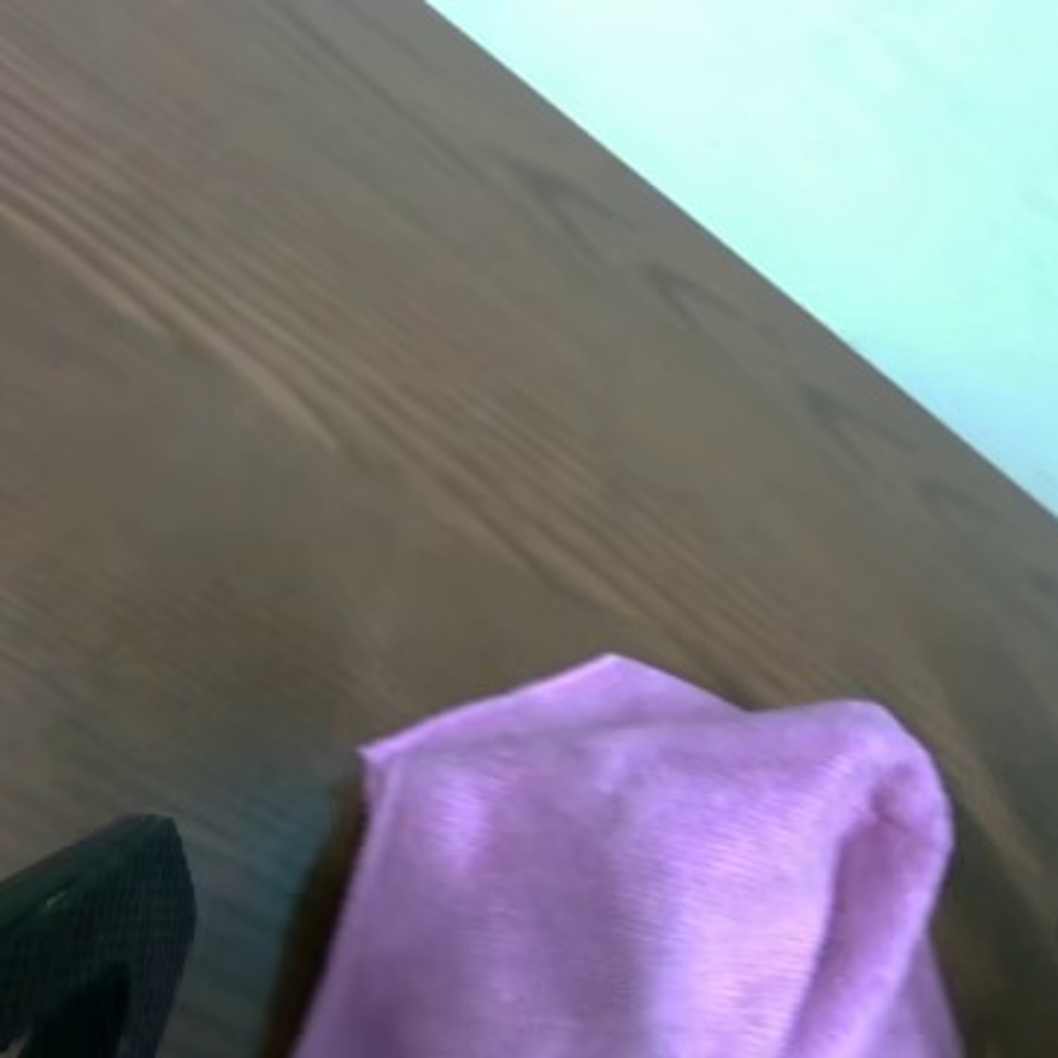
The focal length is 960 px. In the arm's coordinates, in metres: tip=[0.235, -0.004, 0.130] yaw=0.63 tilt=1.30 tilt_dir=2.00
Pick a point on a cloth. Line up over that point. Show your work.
Cloth: at (653, 856)
Going straight down, the gripper lands: below the picture
Error right in the picture ≈ 0.074 m
Error up in the picture ≈ 0.056 m
Picture right, in the arm's axes = (cos(yaw), sin(yaw)) = (cos(0.63), sin(0.63)) = (0.808, 0.589)
Picture up, in the arm's axes = (-sin(yaw), cos(yaw)) = (-0.589, 0.808)
Move = error right × picture right + error up × picture up = 0.074 × (0.808, 0.589) + 0.056 × (-0.589, 0.808) = (0.027, 0.089) m
Goal = tip + move = (0.235, -0.004) + (0.027, 0.089) = (0.262, 0.085) m
Distance to move = √(0.027² + 0.089²) = 0.093 m
Already lined up (within 0.02 m)? 0.093 ≥ 0.02, so no
